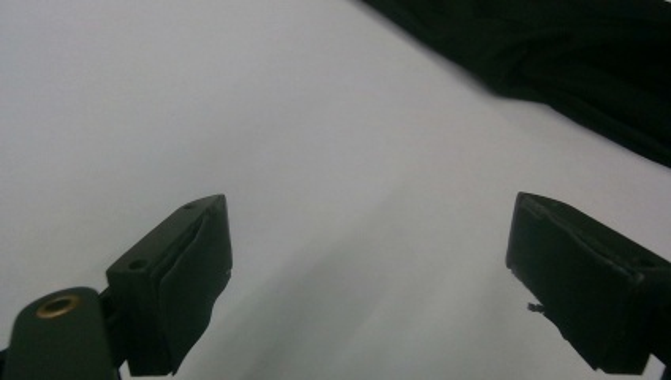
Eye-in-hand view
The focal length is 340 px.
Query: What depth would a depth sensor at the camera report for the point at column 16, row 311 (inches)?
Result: 4.7 in
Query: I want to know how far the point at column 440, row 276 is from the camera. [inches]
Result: 5.7 in
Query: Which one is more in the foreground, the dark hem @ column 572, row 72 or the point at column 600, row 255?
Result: the point at column 600, row 255
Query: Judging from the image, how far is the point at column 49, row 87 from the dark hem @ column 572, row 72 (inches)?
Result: 12.0 in
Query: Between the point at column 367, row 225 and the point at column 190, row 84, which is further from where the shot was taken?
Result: the point at column 190, row 84
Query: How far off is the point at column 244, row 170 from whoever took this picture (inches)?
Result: 6.4 in
